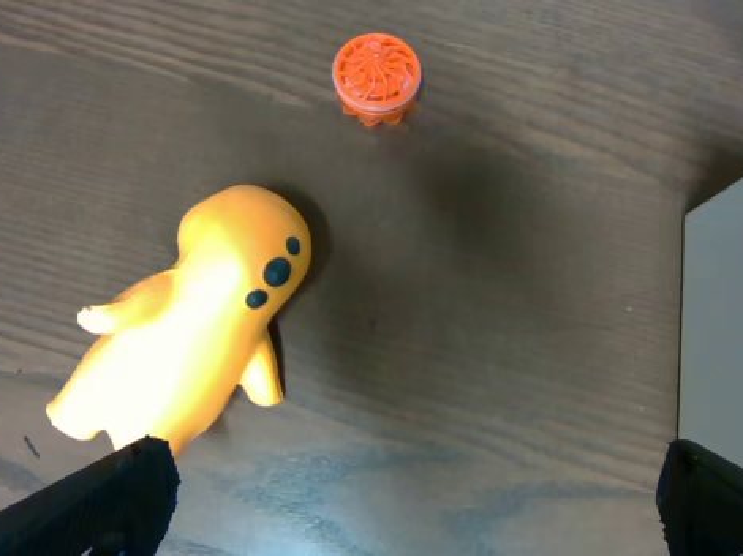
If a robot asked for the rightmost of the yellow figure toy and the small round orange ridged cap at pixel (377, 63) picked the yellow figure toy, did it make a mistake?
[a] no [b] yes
b
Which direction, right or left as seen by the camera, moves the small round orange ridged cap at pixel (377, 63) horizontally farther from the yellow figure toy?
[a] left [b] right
b
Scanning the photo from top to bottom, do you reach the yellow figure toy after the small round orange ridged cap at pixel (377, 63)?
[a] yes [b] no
a
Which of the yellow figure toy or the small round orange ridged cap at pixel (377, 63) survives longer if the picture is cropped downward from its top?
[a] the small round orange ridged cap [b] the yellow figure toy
b
